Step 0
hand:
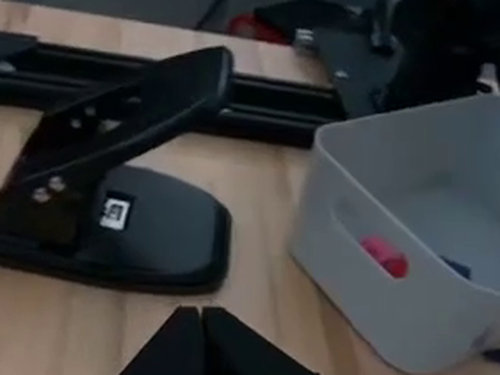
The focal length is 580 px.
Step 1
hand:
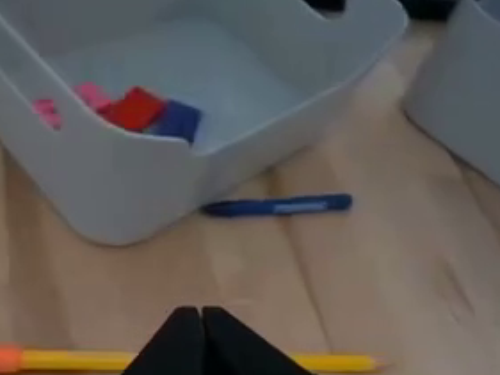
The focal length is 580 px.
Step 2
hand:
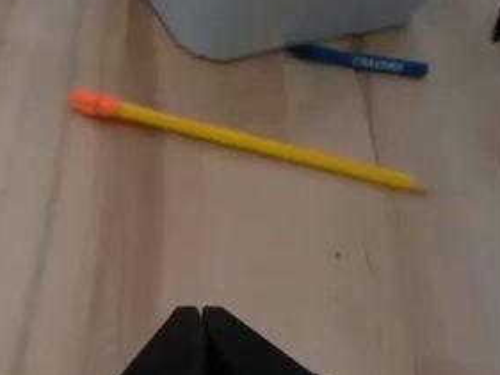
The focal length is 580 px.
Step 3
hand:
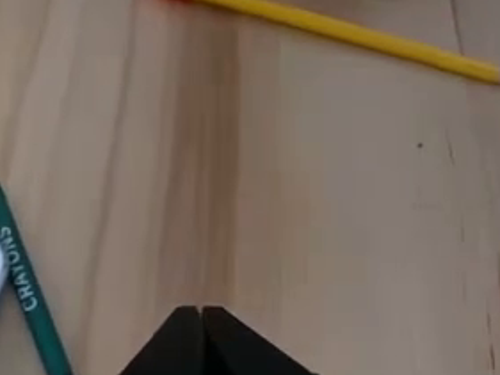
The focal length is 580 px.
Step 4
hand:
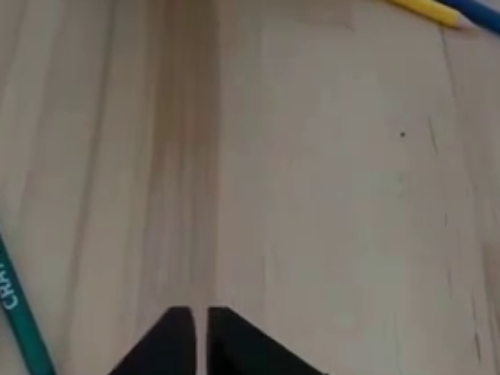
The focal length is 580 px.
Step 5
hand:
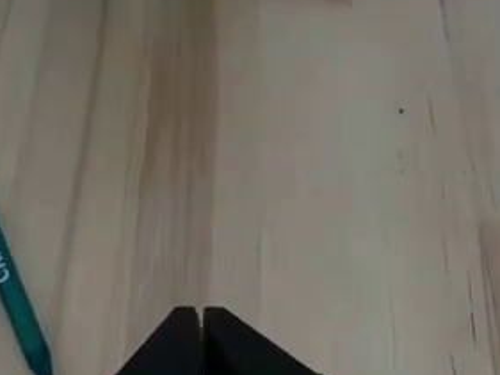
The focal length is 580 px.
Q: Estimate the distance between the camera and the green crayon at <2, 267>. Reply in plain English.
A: The depth is 17.5 centimetres.
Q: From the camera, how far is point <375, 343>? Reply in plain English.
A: I'd estimate 21.1 centimetres.
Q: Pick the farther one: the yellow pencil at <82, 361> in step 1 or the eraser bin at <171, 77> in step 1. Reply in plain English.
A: The eraser bin.
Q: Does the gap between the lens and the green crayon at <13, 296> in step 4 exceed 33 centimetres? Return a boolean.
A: False
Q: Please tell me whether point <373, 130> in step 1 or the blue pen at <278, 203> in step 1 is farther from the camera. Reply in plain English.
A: Point <373, 130> in step 1.
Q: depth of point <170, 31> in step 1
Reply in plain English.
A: It's about 37.2 centimetres away.
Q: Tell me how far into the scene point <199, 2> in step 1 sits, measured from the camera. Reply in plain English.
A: 38.1 centimetres from the camera.
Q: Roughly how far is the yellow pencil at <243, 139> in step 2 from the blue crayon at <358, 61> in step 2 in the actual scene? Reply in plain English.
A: roughly 10.8 centimetres
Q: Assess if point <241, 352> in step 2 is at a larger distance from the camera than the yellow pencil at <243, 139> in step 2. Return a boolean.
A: False
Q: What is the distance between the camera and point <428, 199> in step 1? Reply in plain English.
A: I'd estimate 36.5 centimetres.
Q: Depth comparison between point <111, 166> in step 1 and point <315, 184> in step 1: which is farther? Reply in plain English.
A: Point <315, 184> in step 1 is the farther one.
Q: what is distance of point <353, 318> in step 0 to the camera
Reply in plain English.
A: Depth: 34.4 centimetres.
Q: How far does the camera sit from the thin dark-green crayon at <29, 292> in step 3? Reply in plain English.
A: The depth is 18.1 centimetres.
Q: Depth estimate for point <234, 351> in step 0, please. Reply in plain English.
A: Close to 8.3 centimetres.
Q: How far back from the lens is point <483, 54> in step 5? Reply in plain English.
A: It's roughly 30.2 centimetres from the lens.
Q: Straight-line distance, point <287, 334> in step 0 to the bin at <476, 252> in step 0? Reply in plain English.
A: About 17.4 centimetres apart.
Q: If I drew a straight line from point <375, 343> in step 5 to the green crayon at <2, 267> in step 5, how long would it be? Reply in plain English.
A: Somewhere around 13.3 centimetres.
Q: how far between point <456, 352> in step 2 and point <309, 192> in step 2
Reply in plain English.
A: About 9.8 centimetres apart.
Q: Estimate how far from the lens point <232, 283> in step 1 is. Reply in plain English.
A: 27.2 centimetres from the camera.
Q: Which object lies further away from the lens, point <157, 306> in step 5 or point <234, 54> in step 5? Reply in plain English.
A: Point <234, 54> in step 5 sits farther back.
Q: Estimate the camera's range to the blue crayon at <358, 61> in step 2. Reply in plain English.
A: The blue crayon at <358, 61> in step 2 sits about 36.2 centimetres away.
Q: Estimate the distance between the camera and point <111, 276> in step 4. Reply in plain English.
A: 19.8 centimetres, roughly.
